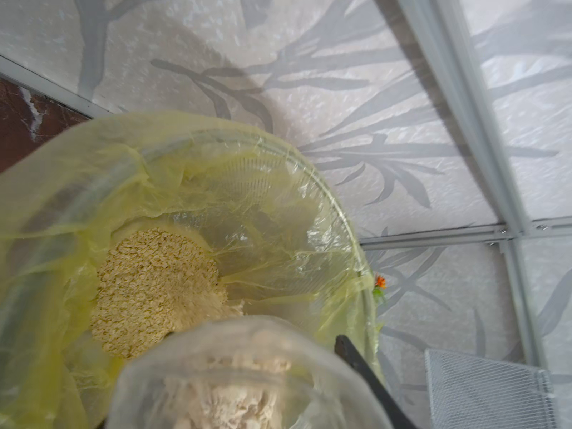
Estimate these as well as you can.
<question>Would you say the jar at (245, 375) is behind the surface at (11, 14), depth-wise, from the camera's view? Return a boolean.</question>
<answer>False</answer>
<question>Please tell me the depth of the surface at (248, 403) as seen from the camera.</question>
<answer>0.064 metres.</answer>
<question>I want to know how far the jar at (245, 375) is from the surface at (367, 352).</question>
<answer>0.185 metres.</answer>
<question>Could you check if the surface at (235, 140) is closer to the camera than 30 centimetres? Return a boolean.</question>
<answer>True</answer>
